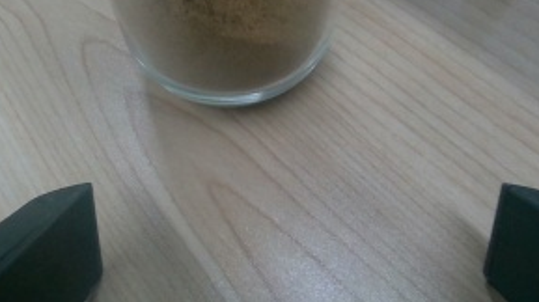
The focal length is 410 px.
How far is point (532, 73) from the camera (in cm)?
13.0
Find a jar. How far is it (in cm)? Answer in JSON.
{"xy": [224, 6], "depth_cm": 9.4}
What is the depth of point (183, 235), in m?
0.109
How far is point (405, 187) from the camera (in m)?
0.114
